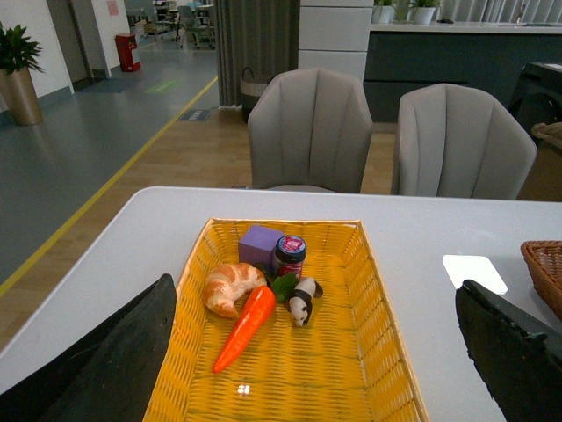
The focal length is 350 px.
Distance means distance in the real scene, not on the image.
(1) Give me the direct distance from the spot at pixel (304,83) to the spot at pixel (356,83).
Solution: Roughly 188 mm.
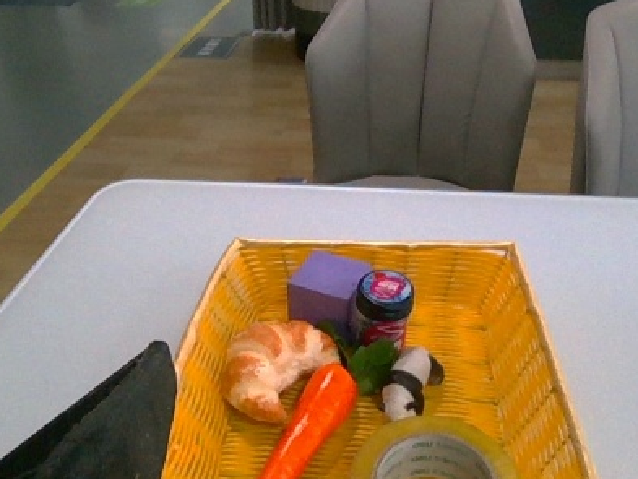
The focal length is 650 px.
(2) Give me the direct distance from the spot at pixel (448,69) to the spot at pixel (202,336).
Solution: Roughly 934 mm.
